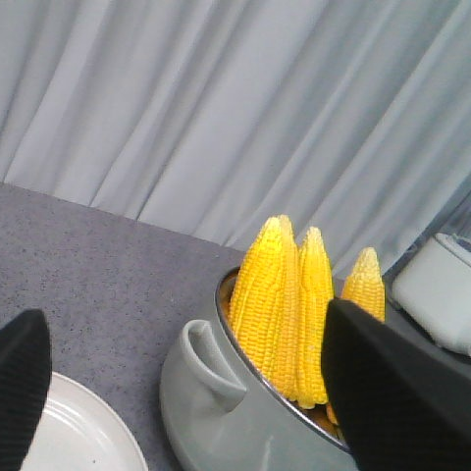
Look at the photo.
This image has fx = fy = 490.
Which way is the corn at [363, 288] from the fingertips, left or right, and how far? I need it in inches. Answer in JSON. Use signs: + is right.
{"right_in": 7.0}

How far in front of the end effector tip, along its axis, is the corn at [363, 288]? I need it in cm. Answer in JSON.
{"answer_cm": 31.3}

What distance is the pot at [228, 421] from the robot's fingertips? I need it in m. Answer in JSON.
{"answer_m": 0.278}

